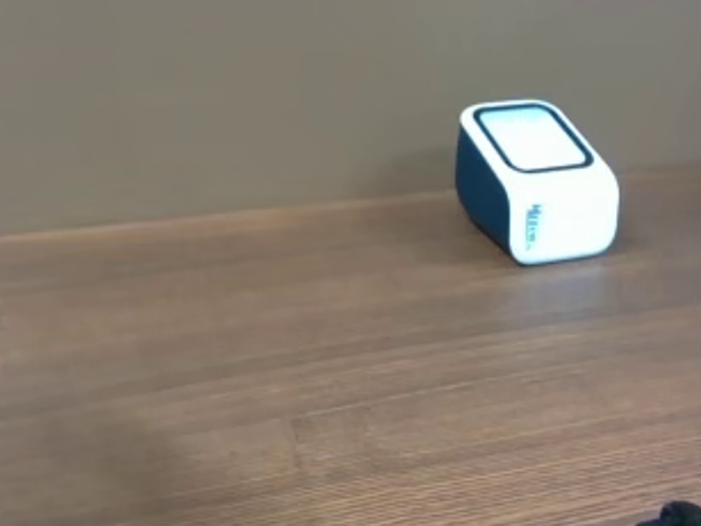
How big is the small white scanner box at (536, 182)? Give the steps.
Real span: about 12.2 cm
Edge pixels: (456, 182), (617, 182)
Span in the image = 617 - 456 = 161 px
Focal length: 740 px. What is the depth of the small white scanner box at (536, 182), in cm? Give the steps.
Distance = focal length * real span / span in the image = 740 * 12.2 / 161 = 56.1 cm
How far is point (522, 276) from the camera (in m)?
0.527
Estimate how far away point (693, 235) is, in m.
0.578
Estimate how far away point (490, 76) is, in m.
0.632
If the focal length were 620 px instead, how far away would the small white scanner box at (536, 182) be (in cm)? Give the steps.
Distance = focal length * real span / span in the image = 620 * 12.2 / 161 = 47.0 cm
